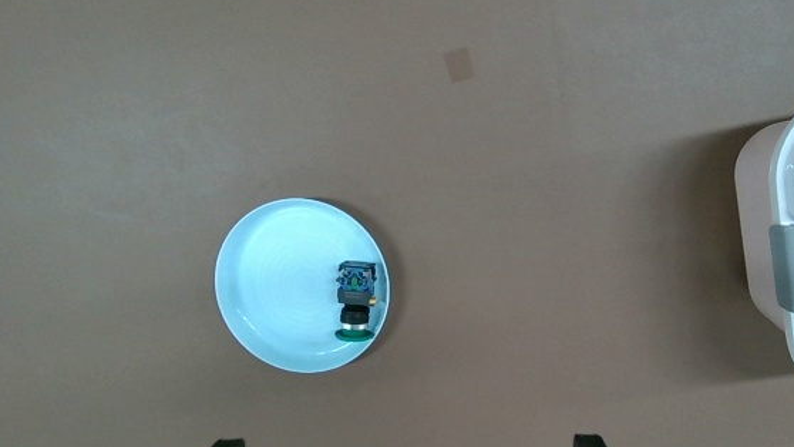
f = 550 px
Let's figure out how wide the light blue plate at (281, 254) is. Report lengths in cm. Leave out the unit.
18.4
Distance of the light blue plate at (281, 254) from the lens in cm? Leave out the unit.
58.0
